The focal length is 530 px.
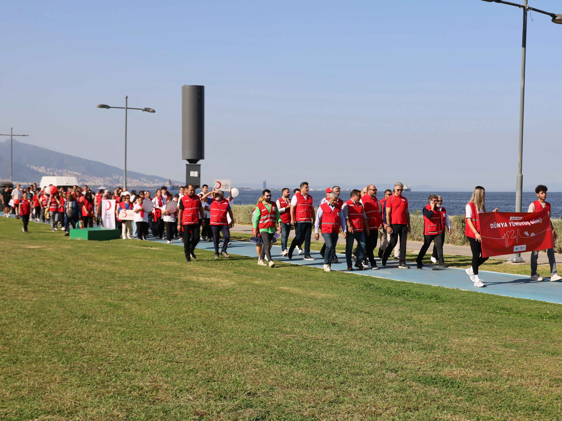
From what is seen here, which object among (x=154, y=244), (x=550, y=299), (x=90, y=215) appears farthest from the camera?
(x=90, y=215)

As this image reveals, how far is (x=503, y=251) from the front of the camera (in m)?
10.9

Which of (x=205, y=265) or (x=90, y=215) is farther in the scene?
(x=90, y=215)

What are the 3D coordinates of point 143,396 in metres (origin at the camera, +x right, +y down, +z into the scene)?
(-1.12, 1.51, 4.33)

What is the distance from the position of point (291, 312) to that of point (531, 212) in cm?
665

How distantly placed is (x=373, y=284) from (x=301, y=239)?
4.98 meters

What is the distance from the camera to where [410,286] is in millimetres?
9797

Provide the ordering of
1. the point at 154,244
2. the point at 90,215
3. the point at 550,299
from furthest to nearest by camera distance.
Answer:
the point at 90,215, the point at 154,244, the point at 550,299

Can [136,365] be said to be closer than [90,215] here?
Yes

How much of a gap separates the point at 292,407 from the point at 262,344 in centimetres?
170

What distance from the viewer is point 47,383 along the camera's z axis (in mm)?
4585

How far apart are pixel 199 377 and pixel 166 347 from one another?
1027 mm

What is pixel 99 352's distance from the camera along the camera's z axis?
18.0 feet

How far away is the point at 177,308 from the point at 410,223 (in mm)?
15899

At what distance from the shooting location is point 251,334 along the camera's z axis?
20.5 feet

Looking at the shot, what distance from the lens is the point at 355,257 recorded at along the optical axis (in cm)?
1406

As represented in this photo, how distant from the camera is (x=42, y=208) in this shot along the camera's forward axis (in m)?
28.4

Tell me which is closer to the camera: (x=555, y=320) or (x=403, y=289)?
(x=555, y=320)

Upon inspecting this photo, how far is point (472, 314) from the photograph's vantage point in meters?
7.54

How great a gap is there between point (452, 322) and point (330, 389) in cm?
306

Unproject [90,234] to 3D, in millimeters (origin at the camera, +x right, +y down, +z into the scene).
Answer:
(-6824, 876, 19045)

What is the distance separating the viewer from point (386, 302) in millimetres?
8321

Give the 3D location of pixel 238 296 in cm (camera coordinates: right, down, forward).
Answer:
(-69, 140, 869)
